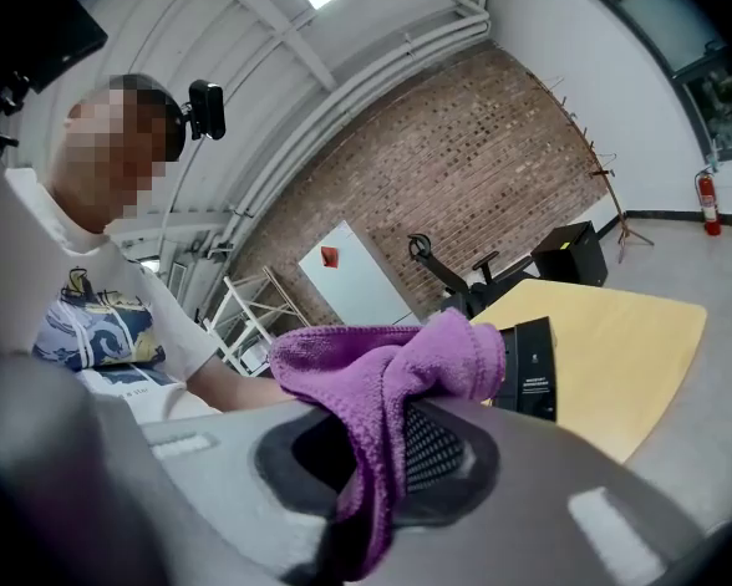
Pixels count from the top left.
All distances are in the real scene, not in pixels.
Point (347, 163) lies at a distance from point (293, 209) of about 699 mm.
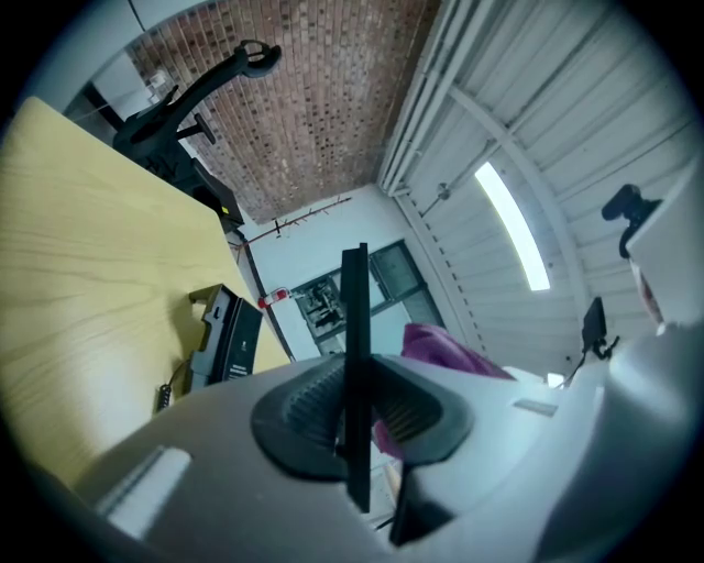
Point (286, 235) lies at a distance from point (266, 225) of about 351 mm.
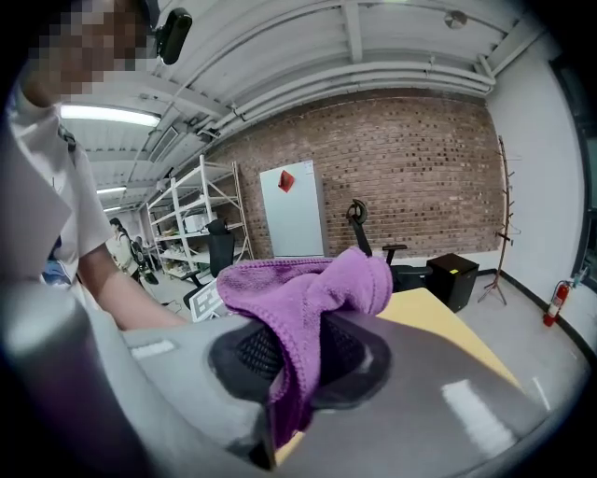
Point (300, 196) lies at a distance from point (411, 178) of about 1155 mm.
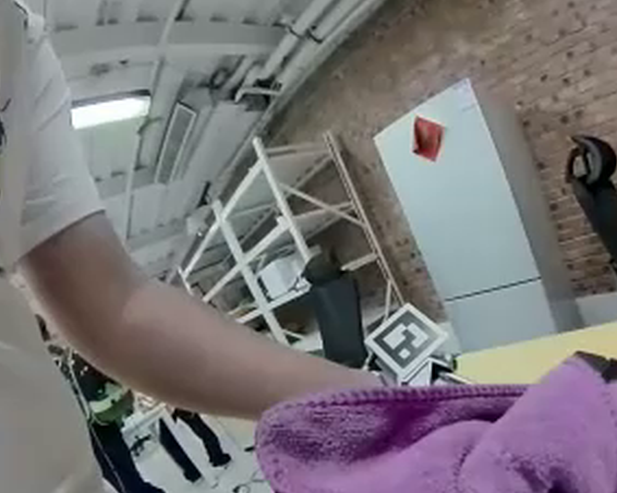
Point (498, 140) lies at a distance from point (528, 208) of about 278 mm.
